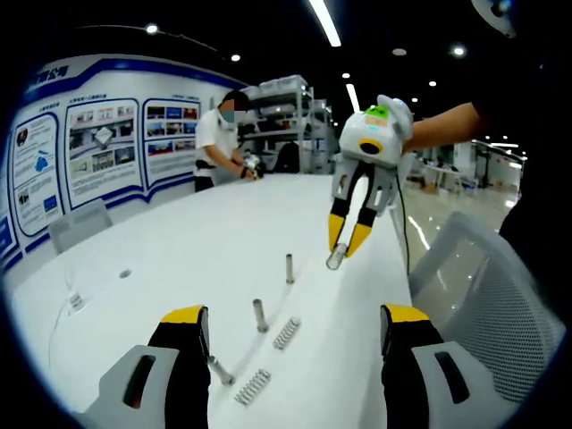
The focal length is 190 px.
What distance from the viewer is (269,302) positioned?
286mm

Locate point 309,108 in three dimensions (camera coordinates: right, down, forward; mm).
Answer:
(289, -1741, 2625)

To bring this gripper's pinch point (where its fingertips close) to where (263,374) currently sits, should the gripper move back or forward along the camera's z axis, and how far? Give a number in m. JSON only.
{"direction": "forward", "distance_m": 0.048}

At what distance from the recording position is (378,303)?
26.4cm

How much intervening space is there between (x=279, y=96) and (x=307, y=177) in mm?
1515

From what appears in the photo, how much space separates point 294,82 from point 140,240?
7.959 ft

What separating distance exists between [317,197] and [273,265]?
588 mm

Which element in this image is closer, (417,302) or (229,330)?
(229,330)

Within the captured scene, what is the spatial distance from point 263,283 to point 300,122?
6.807 feet

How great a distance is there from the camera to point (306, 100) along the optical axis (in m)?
2.429

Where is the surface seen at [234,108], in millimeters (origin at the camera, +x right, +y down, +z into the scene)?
(-440, -854, 1243)

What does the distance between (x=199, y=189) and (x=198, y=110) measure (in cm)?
161.4

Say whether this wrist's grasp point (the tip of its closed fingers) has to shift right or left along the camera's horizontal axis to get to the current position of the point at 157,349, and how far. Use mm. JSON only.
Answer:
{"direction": "left", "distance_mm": 59}

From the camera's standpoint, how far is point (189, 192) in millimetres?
2343

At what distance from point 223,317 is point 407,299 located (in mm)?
302

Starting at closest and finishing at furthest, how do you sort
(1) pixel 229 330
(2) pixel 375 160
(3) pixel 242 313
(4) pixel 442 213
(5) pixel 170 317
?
(5) pixel 170 317, (2) pixel 375 160, (1) pixel 229 330, (3) pixel 242 313, (4) pixel 442 213

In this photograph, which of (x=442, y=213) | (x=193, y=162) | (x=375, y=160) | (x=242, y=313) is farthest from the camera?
(x=442, y=213)

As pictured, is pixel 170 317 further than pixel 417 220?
No

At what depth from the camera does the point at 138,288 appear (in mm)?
283

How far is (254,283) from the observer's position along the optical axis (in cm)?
33.2

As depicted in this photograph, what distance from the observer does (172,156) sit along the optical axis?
198.3cm

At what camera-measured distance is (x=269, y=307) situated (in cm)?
27.6

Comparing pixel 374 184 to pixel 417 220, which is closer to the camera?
pixel 374 184

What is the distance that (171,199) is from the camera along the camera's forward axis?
2.087 metres

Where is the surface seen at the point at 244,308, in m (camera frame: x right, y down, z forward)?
(-0.075, 0.143, 0.271)

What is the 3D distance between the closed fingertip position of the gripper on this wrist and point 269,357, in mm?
139

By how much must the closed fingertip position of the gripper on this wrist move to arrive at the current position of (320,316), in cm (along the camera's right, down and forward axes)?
(4.0, 8.7, 13.7)
